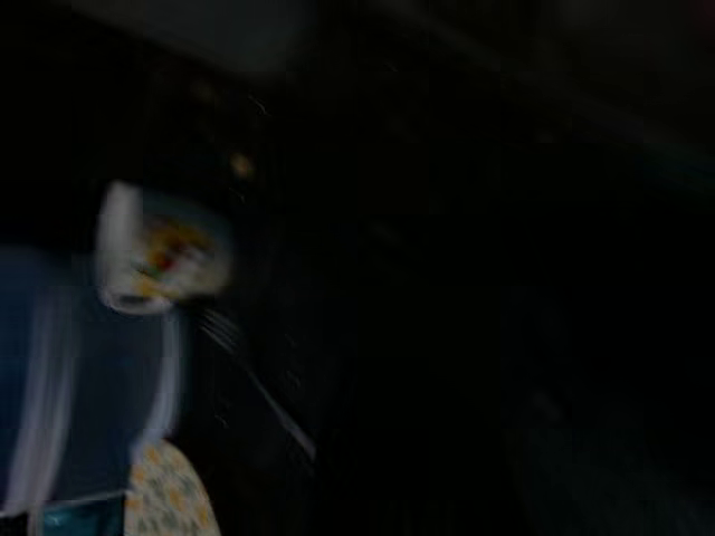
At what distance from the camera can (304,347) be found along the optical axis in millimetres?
287

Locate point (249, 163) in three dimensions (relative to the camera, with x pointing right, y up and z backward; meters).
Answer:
(-0.094, 0.086, -0.382)

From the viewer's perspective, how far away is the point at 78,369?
0.35m

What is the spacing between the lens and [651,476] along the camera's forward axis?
133mm

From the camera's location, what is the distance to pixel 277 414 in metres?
0.30

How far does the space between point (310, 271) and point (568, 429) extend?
0.18 metres

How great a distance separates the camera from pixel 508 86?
0.652 ft

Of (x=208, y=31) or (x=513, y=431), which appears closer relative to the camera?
(x=513, y=431)

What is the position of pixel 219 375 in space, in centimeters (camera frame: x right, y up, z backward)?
(-11.7, -9.2, -37.3)

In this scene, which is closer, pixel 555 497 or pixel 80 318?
pixel 555 497

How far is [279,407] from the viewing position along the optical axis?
0.30 meters

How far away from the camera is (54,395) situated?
0.34 meters

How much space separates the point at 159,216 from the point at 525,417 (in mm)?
275

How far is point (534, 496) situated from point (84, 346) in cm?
34.0

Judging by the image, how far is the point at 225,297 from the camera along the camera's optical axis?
38.2cm

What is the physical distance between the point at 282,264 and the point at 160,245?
0.09m

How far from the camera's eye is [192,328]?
16.09 inches

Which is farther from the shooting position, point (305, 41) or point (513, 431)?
point (305, 41)

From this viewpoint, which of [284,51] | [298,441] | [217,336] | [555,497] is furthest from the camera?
[217,336]

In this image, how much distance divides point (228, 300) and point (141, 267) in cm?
7.8

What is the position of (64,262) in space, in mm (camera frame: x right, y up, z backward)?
(-256, 1, -389)

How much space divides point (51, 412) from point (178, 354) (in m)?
0.10

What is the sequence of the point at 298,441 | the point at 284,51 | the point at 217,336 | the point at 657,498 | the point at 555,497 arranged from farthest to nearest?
the point at 217,336
the point at 284,51
the point at 298,441
the point at 555,497
the point at 657,498
